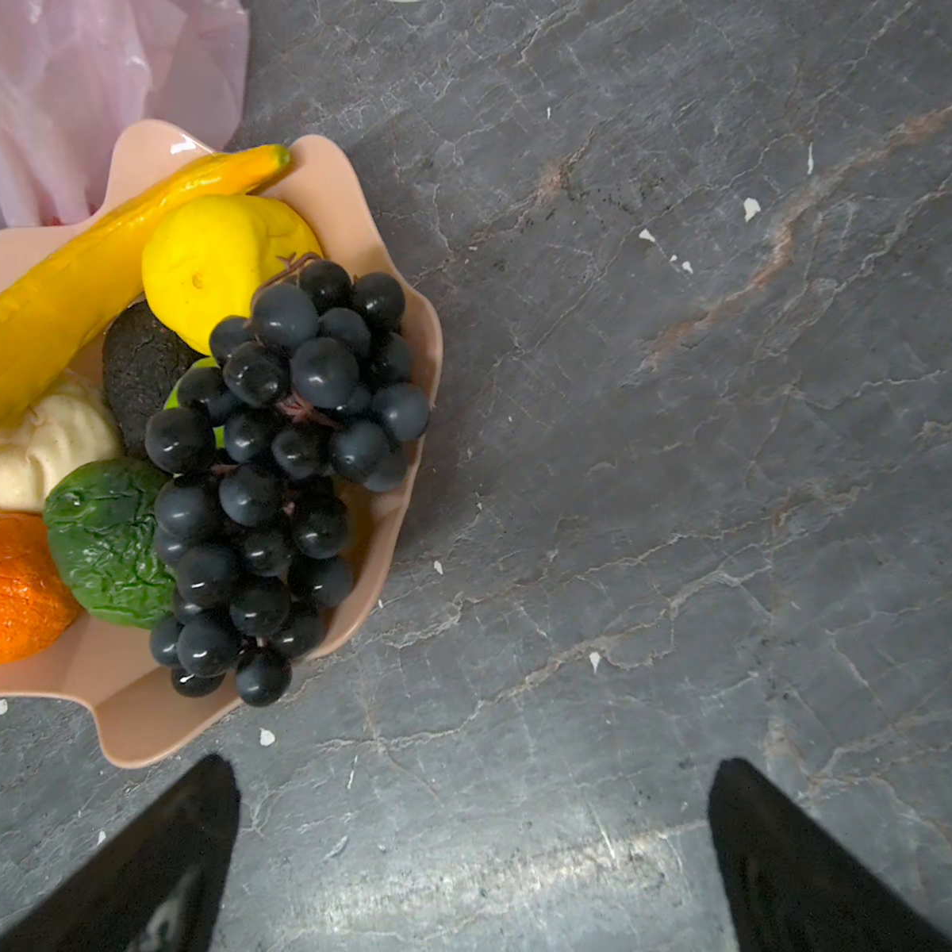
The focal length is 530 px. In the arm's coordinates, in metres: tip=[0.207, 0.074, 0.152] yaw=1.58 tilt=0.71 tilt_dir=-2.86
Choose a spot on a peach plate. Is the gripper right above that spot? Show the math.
Peach plate: at (94, 669)
Where the gripper would land: (545, 670)
Gap right in the picture ≈ -0.188 m
Gap up in the picture ≈ 0.002 m
Picture right, in the arm's axes = (cos(yaw), sin(yaw)) = (cos(1.58), sin(1.58)) = (-0.009, 1.000)
Picture up, in the arm's axes = (-sin(yaw), cos(yaw)) = (-1.000, -0.009)
Move = gap right × picture right + gap up × picture up = -0.188 × (-0.009, 1.000) + 0.002 × (-1.000, -0.009) = (0.000, -0.188) m
New position = tip + move = (0.207, 0.074) + (0.000, -0.188) = (0.207, -0.114) m
Length of the move = √(0.000² + (-0.188)²) = 0.188 m
Lined up (within 0.02 m)? 0.188 ≥ 0.02, so no
